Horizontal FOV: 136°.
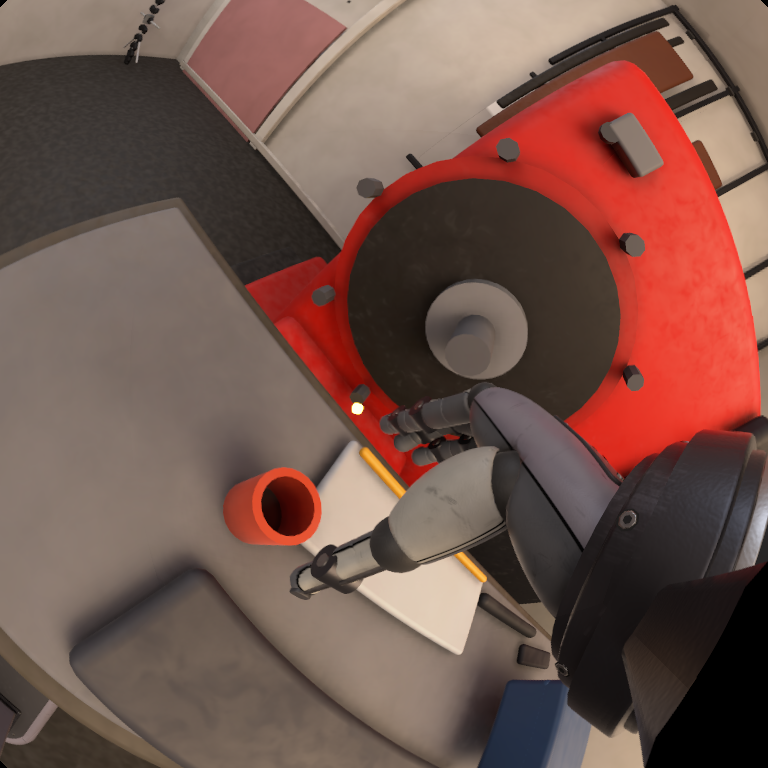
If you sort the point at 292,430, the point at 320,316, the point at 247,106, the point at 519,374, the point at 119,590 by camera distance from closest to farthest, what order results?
the point at 119,590
the point at 292,430
the point at 519,374
the point at 320,316
the point at 247,106

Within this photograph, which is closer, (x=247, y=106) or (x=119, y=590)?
(x=119, y=590)

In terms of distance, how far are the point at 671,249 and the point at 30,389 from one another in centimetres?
82.3

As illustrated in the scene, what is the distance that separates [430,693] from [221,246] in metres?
1.758

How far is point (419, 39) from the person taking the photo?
1161 mm

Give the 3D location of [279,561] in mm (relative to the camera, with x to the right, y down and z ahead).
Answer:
(-84, 143, 225)

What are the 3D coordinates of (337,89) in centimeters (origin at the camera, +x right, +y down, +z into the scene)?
(-31.0, -196.0, 151.2)

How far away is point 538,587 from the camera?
54 millimetres

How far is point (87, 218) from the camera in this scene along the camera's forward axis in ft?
2.767

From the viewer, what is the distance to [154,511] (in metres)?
0.173

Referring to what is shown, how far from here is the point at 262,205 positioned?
1.710 meters

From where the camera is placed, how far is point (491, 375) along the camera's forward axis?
1.849ft

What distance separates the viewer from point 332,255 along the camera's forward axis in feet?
6.666

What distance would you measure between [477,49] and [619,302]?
193.2 cm

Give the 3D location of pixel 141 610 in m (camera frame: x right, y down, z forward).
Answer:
(-0.145, 0.136, 0.121)

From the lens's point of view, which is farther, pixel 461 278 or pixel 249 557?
pixel 461 278

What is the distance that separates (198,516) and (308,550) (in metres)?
0.093

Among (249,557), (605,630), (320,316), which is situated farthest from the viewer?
(320,316)

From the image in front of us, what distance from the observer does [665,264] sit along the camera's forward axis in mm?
393

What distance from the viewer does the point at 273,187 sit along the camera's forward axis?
6.105 feet

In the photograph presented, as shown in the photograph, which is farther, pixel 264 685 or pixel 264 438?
pixel 264 438

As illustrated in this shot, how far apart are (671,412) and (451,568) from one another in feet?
1.950

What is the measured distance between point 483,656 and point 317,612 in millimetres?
299
